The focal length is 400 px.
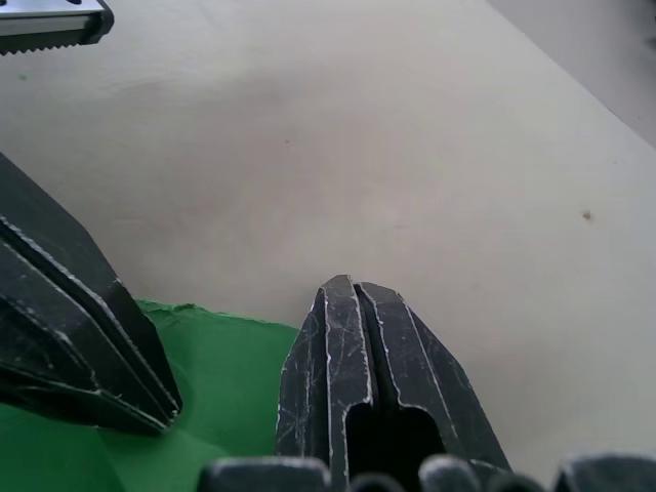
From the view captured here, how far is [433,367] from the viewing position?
66 millimetres

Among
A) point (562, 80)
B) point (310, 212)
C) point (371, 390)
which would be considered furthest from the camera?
point (562, 80)

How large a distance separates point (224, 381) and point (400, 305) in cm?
4.3

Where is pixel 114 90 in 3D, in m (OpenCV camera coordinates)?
(-0.070, -0.050, 0.130)

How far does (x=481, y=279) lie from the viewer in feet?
0.389

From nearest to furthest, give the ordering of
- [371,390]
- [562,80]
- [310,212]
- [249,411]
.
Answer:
[371,390], [249,411], [310,212], [562,80]

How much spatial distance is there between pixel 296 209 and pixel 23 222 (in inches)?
2.73

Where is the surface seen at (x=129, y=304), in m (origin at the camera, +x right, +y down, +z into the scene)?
(-0.038, 0.012, 0.076)

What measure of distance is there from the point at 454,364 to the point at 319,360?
0.92 inches

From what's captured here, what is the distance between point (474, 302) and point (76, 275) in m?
0.097

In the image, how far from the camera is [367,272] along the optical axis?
4.51 inches

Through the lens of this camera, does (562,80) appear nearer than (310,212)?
No

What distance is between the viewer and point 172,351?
0.090 meters

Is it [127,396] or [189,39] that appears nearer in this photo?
[127,396]

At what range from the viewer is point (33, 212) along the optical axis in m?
0.070

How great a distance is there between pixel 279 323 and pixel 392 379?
0.145 ft

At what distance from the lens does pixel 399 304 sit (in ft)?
0.256

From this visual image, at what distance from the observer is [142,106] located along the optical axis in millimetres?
130

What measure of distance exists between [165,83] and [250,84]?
0.096 ft

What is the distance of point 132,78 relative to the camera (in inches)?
5.32

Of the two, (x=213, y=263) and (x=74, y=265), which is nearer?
(x=74, y=265)

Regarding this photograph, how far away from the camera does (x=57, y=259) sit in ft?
0.222

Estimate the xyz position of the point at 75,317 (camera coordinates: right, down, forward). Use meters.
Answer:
(-0.042, 0.012, 0.066)
